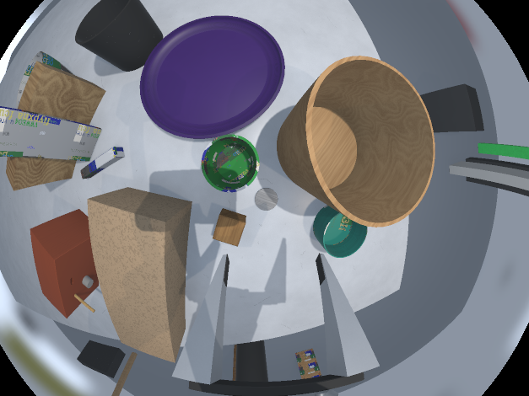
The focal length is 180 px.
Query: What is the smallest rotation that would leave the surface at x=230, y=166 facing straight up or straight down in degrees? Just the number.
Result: 0
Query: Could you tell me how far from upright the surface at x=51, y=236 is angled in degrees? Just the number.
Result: 0
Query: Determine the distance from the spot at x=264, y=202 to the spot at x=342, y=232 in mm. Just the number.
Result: 103
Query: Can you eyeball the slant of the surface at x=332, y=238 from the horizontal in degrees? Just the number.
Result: 0
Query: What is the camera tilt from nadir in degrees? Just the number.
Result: 12
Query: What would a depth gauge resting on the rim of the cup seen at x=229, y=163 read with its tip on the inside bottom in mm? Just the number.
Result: 36
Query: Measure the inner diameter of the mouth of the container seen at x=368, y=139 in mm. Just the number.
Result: 97
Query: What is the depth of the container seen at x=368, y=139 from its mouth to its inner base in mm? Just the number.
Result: 104
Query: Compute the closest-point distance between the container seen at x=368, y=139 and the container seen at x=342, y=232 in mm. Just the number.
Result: 13
